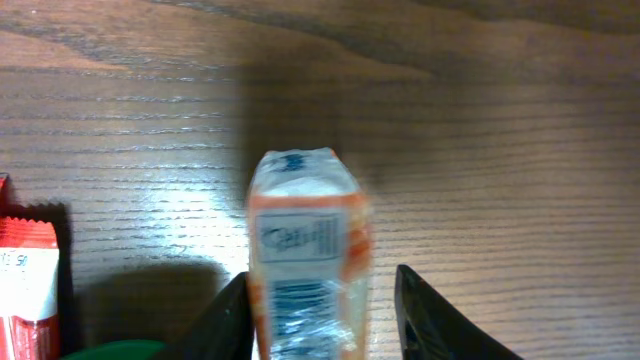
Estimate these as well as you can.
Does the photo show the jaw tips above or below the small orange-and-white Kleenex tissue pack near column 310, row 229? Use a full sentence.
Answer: The jaw tips appear below the small orange-and-white Kleenex tissue pack near column 310, row 229 in the photo.
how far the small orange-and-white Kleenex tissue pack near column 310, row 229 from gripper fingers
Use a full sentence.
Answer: The distance separating the small orange-and-white Kleenex tissue pack near column 310, row 229 from the fingertips is 3.4 cm.
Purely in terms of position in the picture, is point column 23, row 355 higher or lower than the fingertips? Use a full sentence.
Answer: In the picture, point column 23, row 355 appears lower than the fingertips.
